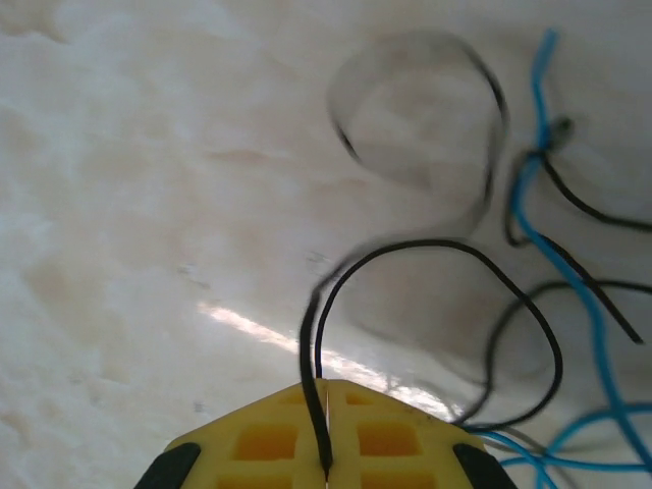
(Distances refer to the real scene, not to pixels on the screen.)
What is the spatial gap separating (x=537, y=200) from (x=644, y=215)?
0.083 ft

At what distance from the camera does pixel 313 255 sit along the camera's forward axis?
0.437 ft

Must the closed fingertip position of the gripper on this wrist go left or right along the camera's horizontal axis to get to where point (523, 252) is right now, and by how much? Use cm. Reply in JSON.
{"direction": "right", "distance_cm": 5.5}

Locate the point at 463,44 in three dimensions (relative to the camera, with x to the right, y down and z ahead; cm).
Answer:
(3.8, -5.7, 11.0)

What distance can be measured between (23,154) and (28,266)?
50 millimetres

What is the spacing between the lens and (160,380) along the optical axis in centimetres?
16.2

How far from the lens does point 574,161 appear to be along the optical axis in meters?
0.105

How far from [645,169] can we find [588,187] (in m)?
0.013

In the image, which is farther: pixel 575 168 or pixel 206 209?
pixel 206 209

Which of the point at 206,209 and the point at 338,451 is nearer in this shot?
the point at 338,451

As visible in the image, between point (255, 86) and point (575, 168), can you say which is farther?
point (255, 86)

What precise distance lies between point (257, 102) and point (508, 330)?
0.106 meters

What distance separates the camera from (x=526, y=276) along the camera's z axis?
4.44 inches

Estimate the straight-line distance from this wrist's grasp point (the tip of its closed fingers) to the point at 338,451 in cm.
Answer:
3.1

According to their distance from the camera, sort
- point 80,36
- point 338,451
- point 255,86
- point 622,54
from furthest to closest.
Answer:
point 80,36 → point 255,86 → point 622,54 → point 338,451

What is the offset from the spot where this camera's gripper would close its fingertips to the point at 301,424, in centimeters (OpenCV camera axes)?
(-0.5, -0.4, -2.2)

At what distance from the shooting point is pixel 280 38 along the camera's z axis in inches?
5.01

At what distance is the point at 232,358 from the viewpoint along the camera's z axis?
0.149 metres

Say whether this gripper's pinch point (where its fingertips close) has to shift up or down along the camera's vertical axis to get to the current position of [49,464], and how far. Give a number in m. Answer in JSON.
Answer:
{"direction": "down", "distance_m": 0.068}

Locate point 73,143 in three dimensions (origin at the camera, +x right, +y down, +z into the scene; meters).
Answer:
(-0.102, -0.043, 0.161)

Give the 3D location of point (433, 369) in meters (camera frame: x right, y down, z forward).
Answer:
(0.033, 0.038, 0.125)

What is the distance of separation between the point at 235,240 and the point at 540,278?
0.097 meters

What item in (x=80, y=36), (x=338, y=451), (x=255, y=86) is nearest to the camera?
(x=338, y=451)

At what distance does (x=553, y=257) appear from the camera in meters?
0.110

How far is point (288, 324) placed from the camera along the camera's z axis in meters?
0.139

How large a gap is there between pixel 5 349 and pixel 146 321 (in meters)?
0.090

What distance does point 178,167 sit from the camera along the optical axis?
0.146 m
